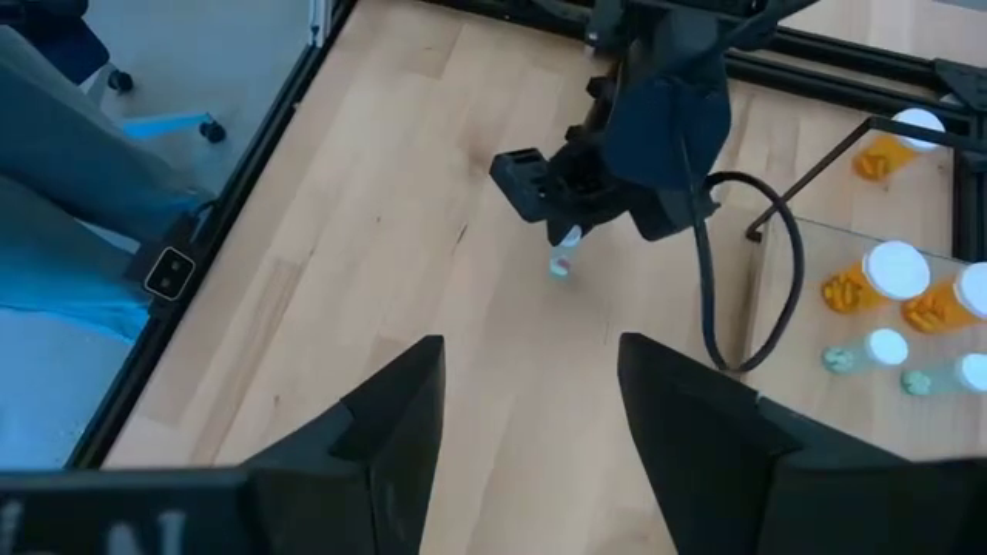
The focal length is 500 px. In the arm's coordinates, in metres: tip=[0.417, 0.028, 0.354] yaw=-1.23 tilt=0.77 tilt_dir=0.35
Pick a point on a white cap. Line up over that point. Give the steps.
White cap: at (896, 267)
Going straight down, the gripper lands at: (506, 453)
Offset right in the image ≈ 0.298 m
Offset up in the image ≈ 0.126 m
Image right, in the arm's axes = (cos(yaw), sin(yaw)) = (cos(-1.23), sin(-1.23)) = (0.334, -0.942)
Image up, in the arm's axes = (-sin(yaw), cos(yaw)) = (0.942, 0.334)
Move = offset right × image right + offset up × image up = 0.298 × (0.334, -0.942) + 0.126 × (0.942, 0.334) = (0.218, -0.239) m
Goal = tip + move = (0.417, 0.028) + (0.218, -0.239) = (0.635, -0.211) m
Distance to move = √(0.218² + (-0.239)²) = 0.323 m
Already lined up (within 0.02 m)? 0.323 ≥ 0.02, so no
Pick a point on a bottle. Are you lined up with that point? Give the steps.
Bottle: at (879, 352)
Going straight down, the gripper lands at: (506, 453)
Offset right in the image ≈ 0.271 m
Offset up in the image ≈ 0.062 m
Image right, in the arm's axes = (cos(yaw), sin(yaw)) = (cos(-1.23), sin(-1.23)) = (0.334, -0.942)
Image up, in the arm's axes = (-sin(yaw), cos(yaw)) = (0.942, 0.334)
Move = offset right × image right + offset up × image up = 0.271 × (0.334, -0.942) + 0.062 × (0.942, 0.334) = (0.149, -0.235) m
Goal = tip + move = (0.417, 0.028) + (0.149, -0.235) = (0.566, -0.207) m
Distance to move = √(0.149² + (-0.235)²) = 0.278 m
Lined up (within 0.02 m)? 0.278 ≥ 0.02, so no
